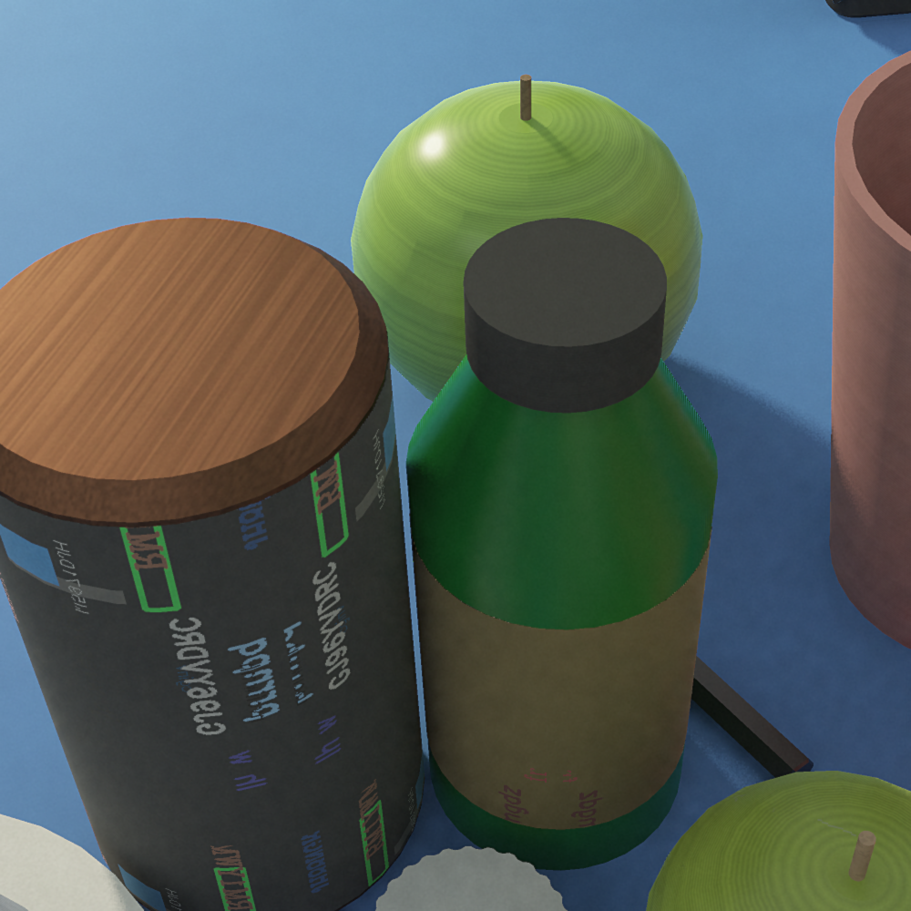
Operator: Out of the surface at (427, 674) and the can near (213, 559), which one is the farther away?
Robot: surface at (427, 674)
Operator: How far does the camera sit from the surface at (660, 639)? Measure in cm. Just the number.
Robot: 26.1
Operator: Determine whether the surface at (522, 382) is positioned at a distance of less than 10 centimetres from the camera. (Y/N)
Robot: N
